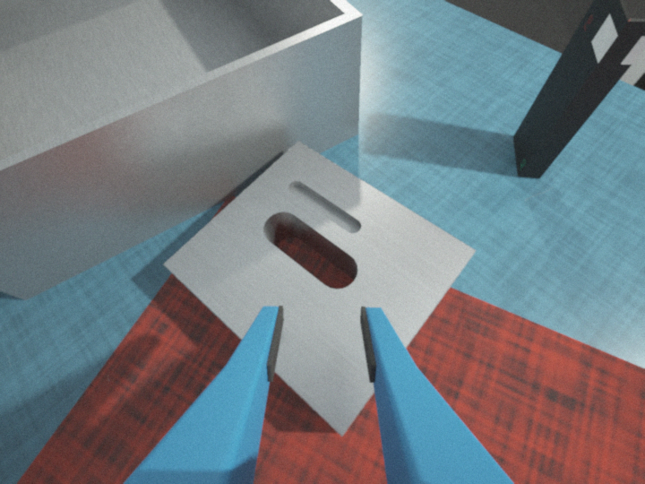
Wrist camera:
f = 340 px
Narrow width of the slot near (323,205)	1.0 centimeters
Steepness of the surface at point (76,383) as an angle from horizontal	0 degrees
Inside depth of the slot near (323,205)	0.6 centimeters
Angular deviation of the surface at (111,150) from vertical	0 degrees
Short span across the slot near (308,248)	2.3 centimeters
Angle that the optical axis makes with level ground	63 degrees
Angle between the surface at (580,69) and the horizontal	90 degrees
